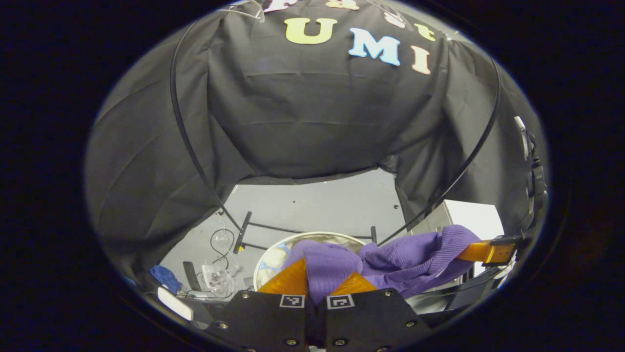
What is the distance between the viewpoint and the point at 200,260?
68.3cm

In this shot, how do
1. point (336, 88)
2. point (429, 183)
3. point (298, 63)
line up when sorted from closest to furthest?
point (298, 63) < point (336, 88) < point (429, 183)

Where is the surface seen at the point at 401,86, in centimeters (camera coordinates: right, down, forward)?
(57.8, -67.8, 71.8)

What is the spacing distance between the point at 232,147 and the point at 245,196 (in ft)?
1.41

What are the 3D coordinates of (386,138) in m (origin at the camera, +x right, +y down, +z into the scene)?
(0.561, -0.341, 1.036)

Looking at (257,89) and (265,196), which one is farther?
(265,196)

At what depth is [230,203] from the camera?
105.2 centimetres

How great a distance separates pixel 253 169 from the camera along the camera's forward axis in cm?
121.9

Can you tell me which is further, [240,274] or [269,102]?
[269,102]

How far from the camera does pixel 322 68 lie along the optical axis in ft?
2.24

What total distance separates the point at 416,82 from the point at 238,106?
119.0 centimetres

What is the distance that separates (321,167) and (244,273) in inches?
39.40

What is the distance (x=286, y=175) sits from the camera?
127.5 centimetres

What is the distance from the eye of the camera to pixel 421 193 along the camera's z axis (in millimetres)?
1092

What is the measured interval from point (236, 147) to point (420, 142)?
4.514ft

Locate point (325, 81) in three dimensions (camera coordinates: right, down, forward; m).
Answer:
(0.079, -0.640, 0.743)

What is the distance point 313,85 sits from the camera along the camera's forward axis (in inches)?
29.98

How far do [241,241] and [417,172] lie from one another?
4.475 feet

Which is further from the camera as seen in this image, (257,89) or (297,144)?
(297,144)

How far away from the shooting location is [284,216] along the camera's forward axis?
99.7cm

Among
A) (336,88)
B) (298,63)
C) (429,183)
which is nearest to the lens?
(298,63)

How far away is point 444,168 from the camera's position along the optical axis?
880 millimetres

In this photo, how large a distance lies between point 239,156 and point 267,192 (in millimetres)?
381
